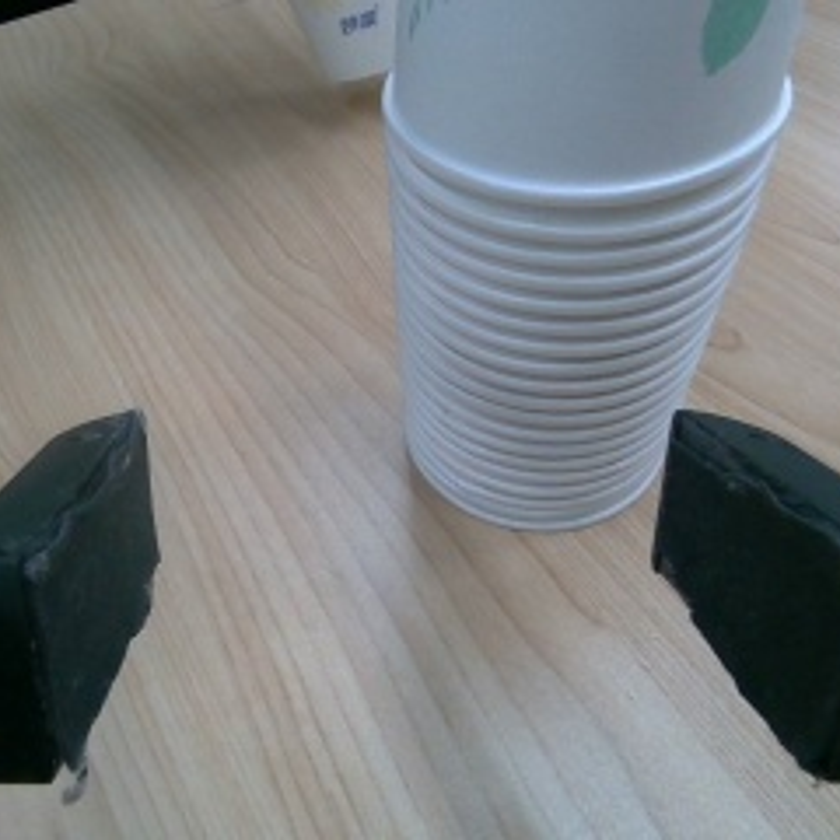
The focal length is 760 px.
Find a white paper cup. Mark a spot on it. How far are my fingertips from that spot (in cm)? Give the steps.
Where the fingertips would meet: at (404, 464), depth ≈ 11.2 cm
White paper cup: at (565, 92), depth ≈ 11.1 cm
Ahead = object depth − fingertip depth = 11.1 − 11.2 = -0.1 cm
Right of the fingertips ≈ 2.4 cm
Down from the fingertips ≈ -5.5 cm
Total distance = √(ahead² + right² + down²) = √((-0.1)² + 2.4² + (-5.5)²) = 6.0 cm
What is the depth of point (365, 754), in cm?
16.5
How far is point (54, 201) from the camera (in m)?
0.32
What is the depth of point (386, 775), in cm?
16.2
